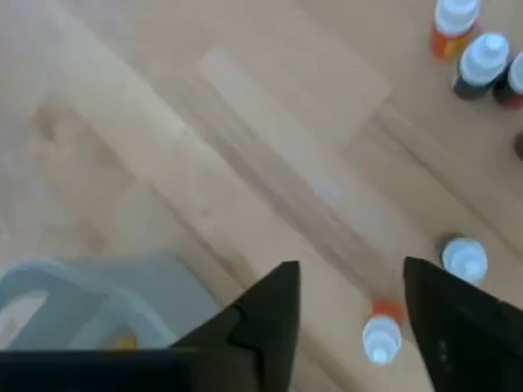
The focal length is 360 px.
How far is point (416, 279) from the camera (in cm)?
9.5
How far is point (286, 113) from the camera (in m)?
0.200
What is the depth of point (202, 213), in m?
0.212
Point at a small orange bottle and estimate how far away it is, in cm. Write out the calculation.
Location: (448, 34)
Endpoints: (433, 24), (472, 32)
Size in the image = √((472 - 433)² + (32 - 24)²) = 40 px
Real size ≈ 1.6 cm
Depth = focal length · real size / size in the image = 360 · 1.6 / 40 = 14.4 cm
